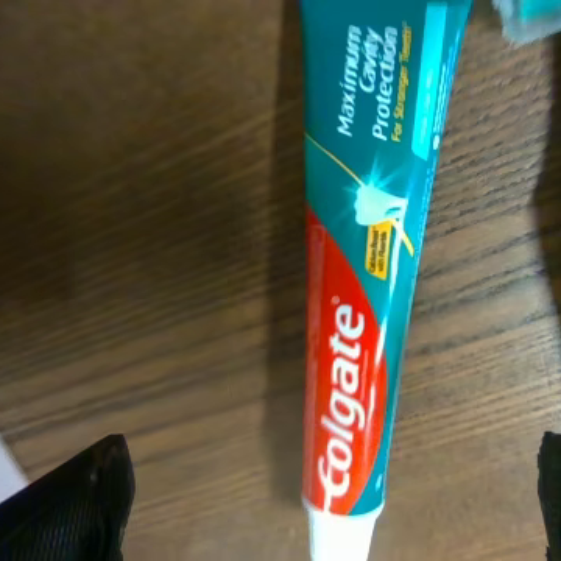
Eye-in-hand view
(1) Determine whether a 16 mm forward translation of the gripper moves the fingertips beyond the point level with the toothpaste tube near (381,44).
A. No
B. Yes
Solution: A
(2) As seen in the frame, on which horizontal side of the toothpaste tube near (381,44) are the fingertips?
A. right
B. left
Solution: B
